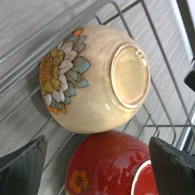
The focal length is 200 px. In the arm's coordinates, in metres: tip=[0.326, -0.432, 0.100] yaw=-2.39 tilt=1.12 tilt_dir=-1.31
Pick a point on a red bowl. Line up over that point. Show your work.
Red bowl: pixel (111, 183)
Going straight down, the gripper lands at: (45, 135)
Error right in the image ≈ 0.030 m
Error up in the image ≈ -0.041 m
Image right, in the arm's axes = (cos(yaw), sin(yaw)) = (cos(-2.39), sin(-2.39)) = (-0.731, -0.683)
Image up, in the arm's axes = (-sin(yaw), cos(yaw)) = (0.683, -0.731)
Move = error right · image right + error up · image up = 0.030 · (-0.731, -0.683) + (-0.041) · (0.683, -0.731) = (-0.050, 0.009) m
Goal = tip + move = (0.326, -0.432) + (-0.050, 0.009) = (0.276, -0.423) m
Distance to move = √((-0.050)² + 0.009²) = 0.051 m
Already lined up (within 0.02 m)? 0.051 ≥ 0.02, so no
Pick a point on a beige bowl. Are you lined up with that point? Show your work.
Beige bowl: pixel (94, 79)
Going straight down, the gripper lands at: (45, 135)
Error right in the image ≈ -0.002 m
Error up in the image ≈ 0.047 m
Image right, in the arm's axes = (cos(yaw), sin(yaw)) = (cos(-2.39), sin(-2.39)) = (-0.731, -0.683)
Image up, in the arm's axes = (-sin(yaw), cos(yaw)) = (0.683, -0.731)
Move = error right · image right + error up · image up = -0.002 · (-0.731, -0.683) + 0.047 · (0.683, -0.731) = (0.034, -0.033) m
Goal = tip + move = (0.326, -0.432) + (0.034, -0.033) = (0.360, -0.465) m
Distance to move = √(0.034² + (-0.033)²) = 0.047 m
Lined up (within 0.02 m)? 0.047 ≥ 0.02, so no
